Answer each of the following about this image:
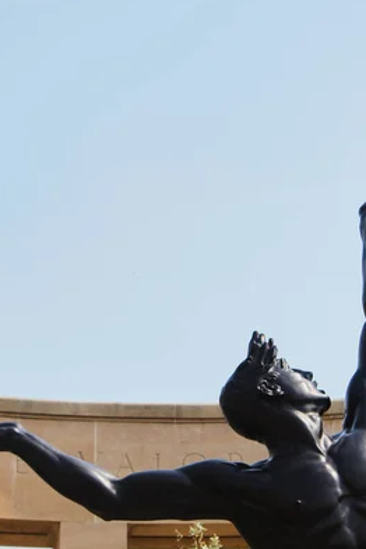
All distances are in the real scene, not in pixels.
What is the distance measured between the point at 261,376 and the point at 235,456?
17.2 meters

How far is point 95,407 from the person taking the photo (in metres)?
23.0

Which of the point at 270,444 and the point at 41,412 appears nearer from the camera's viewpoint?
the point at 270,444

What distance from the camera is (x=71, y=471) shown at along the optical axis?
558 centimetres

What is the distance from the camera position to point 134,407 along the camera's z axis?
907 inches

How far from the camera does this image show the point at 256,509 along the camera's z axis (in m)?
5.60

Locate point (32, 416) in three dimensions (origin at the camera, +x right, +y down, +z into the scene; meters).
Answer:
(-2.26, 2.14, 22.65)

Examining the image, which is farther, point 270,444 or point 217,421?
point 217,421

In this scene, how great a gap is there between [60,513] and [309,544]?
17079 millimetres

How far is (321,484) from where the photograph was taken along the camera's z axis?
18.3 ft

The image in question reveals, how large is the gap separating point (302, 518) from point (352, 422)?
0.59 meters

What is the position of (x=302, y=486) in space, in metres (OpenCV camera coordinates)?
(0.44, 0.78, 5.56)

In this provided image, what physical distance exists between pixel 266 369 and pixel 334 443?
15.2 inches

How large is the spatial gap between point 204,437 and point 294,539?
17534 millimetres

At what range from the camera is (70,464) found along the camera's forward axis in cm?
560

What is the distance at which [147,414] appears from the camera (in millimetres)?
23029

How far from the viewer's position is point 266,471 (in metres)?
5.65

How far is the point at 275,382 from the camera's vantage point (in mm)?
5786

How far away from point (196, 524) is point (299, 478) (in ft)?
51.8

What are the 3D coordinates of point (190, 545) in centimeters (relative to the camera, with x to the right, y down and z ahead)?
(12, 421, 2339)

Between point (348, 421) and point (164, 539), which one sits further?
point (164, 539)
